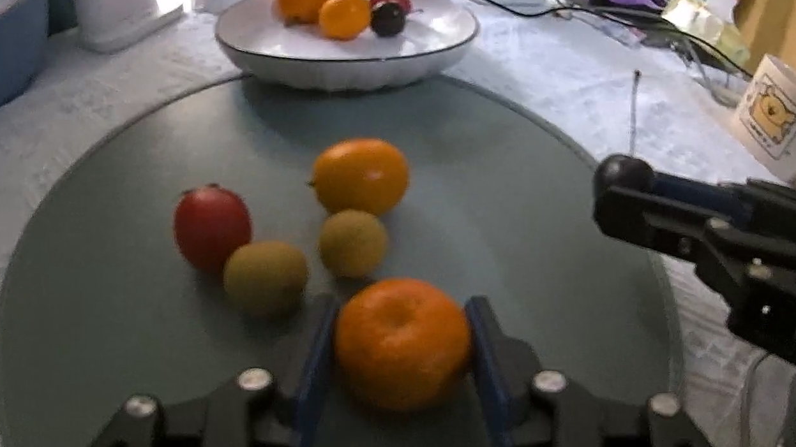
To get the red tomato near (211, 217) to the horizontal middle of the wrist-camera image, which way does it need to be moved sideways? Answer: right
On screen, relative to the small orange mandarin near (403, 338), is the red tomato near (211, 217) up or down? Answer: up
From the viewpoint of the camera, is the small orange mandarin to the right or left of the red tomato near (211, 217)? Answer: right
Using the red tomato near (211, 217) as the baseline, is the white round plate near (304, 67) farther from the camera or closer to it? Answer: farther
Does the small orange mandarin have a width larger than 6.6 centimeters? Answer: No.
